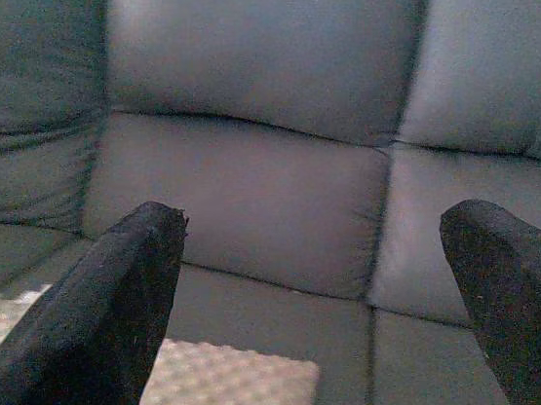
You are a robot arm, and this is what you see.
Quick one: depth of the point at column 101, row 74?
0.707 meters
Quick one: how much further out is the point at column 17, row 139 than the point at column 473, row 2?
0.168 meters
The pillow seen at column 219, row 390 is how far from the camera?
0.447 meters
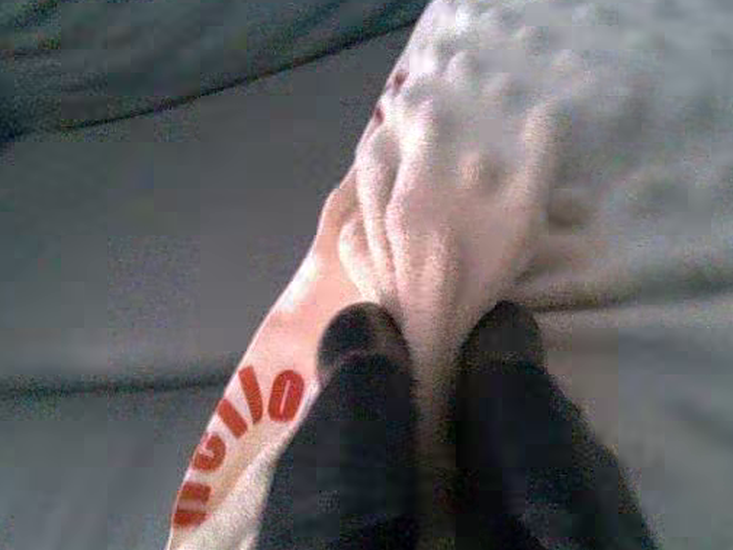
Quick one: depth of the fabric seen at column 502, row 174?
0.104 meters
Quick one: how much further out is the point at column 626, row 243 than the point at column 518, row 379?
0.033 meters
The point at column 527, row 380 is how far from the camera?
0.069 meters
